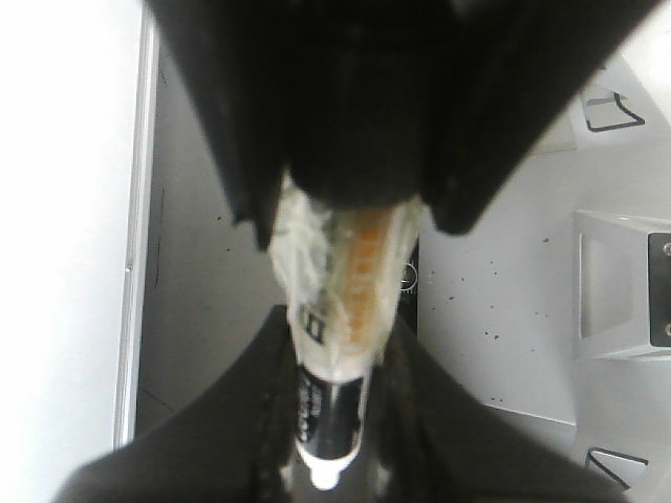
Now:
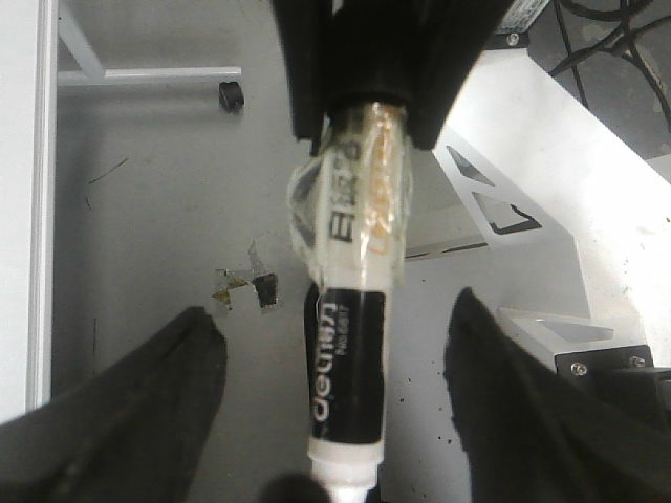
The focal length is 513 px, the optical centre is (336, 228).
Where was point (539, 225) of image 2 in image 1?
[642, 121]
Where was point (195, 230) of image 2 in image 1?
hidden
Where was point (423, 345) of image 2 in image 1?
[483, 246]
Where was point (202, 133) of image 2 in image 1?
hidden
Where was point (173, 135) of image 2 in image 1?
hidden
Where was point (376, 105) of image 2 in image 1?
moved
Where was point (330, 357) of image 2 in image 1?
moved
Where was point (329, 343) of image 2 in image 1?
moved
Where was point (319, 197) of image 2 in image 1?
moved
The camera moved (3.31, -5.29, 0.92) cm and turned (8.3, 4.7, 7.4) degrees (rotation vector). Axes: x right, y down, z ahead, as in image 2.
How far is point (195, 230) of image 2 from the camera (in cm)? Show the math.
In image 1: hidden, so can't triangulate
Depth by eye ≈ 107.1 cm
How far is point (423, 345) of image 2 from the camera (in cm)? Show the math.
In image 1: (483, 246)
Lens distortion: small
Without the rotation = (483, 246) rotated by (-8.3, -4.7, -7.4) degrees = (446, 304)
Parallax in y = 304 - 345 = -41 px
Pixels from centre = 304 - 228 = 76 px
Depth = (focal length × move down - pixels from centre × move ahead) / parallax = (513 × (-5.29) - 76 × 0.92) / (-41) = (-2713.77 - 69.92) / (-41) = -2783.69 / (-41) = 67.9 cm
